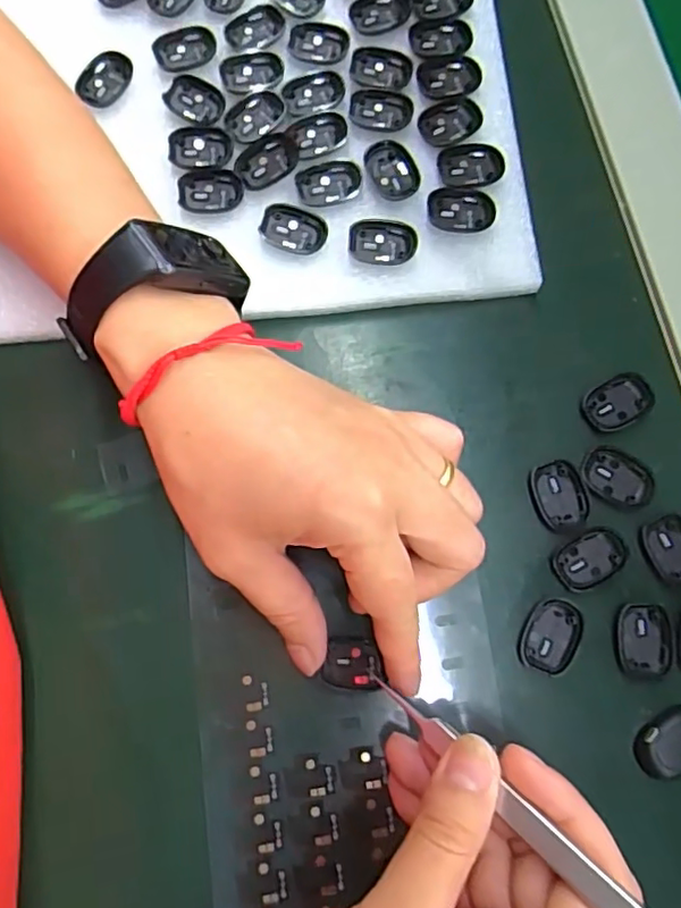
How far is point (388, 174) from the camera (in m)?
0.273
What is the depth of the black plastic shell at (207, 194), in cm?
27.4
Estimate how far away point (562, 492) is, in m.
0.250
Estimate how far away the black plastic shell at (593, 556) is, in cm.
24.7
